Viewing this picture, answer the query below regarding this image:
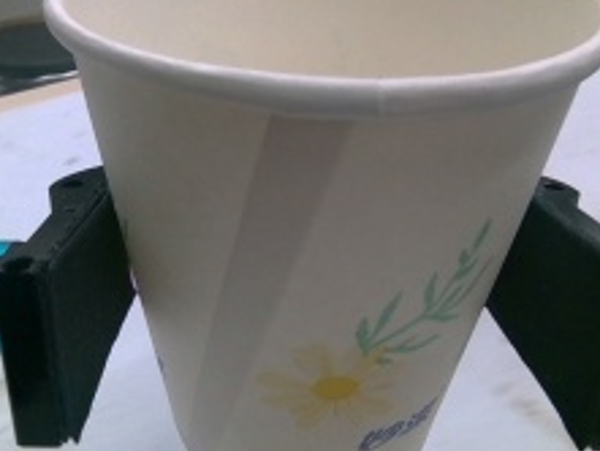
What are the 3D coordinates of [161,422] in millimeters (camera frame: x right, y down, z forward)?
(-46, 64, 193)

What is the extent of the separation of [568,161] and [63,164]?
0.294 meters

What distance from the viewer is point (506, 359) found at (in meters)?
0.226

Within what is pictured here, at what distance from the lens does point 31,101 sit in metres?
0.391

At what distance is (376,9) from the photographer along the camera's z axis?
0.102 meters

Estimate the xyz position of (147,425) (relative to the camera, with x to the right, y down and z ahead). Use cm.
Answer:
(-5.0, 6.5, 19.1)

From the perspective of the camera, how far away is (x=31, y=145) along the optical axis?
1.116ft

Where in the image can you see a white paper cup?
[329,213]

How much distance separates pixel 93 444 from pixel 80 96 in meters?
0.284

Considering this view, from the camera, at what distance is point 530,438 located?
19.9 centimetres

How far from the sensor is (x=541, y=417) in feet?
0.676

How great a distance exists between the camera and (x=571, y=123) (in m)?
0.404

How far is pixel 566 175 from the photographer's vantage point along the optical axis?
34.5 cm
